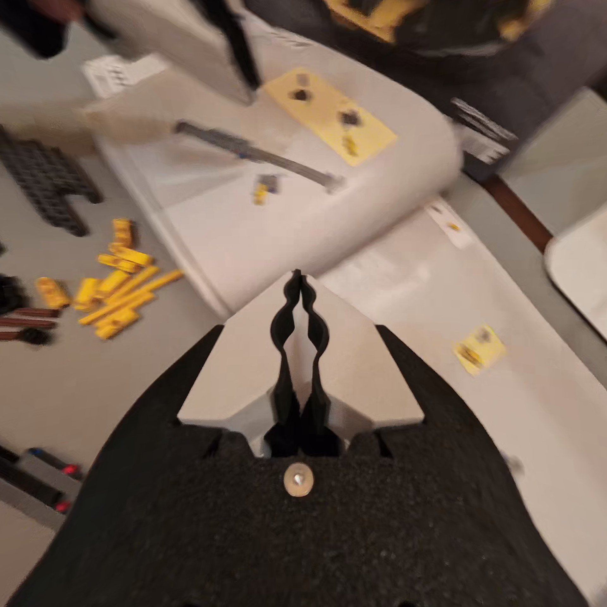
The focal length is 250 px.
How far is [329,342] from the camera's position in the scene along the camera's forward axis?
8.8 cm

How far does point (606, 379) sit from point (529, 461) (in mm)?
87

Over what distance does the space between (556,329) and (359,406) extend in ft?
0.691

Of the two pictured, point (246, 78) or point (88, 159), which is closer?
point (246, 78)

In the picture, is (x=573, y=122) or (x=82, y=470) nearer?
(x=82, y=470)

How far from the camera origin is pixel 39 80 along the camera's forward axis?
22.1 centimetres

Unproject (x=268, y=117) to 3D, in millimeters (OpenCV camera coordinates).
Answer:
(-25, -133, 182)

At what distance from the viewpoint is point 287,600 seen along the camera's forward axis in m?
0.037

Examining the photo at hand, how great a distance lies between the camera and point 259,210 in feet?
0.532

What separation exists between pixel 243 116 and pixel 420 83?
5.43 inches

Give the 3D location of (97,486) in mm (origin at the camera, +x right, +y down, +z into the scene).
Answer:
(-42, 37, 52)

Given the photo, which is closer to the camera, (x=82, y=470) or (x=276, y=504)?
(x=276, y=504)

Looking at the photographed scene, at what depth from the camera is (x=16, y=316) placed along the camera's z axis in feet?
0.553

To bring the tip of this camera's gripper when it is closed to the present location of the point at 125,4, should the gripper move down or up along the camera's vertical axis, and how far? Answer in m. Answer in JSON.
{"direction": "up", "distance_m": 0.089}

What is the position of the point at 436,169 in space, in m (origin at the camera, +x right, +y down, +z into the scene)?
(0.094, -0.094, 0.179)

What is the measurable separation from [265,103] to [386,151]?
0.314ft

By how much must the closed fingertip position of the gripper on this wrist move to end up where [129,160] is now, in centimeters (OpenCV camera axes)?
(-12.0, -8.4, 2.4)

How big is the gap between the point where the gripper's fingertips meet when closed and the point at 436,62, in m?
0.184

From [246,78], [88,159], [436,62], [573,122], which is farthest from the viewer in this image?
[573,122]

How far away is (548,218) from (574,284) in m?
0.059

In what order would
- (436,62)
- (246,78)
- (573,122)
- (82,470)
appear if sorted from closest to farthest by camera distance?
(246,78)
(82,470)
(436,62)
(573,122)

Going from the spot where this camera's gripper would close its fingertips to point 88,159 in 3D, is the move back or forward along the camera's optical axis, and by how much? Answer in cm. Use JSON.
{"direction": "forward", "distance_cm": 5.1}

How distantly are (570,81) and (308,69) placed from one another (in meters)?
0.164

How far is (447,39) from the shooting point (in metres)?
0.168

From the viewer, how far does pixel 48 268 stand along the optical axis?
179 mm

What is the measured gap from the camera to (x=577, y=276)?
19.7cm

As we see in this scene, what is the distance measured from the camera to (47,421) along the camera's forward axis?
155 millimetres
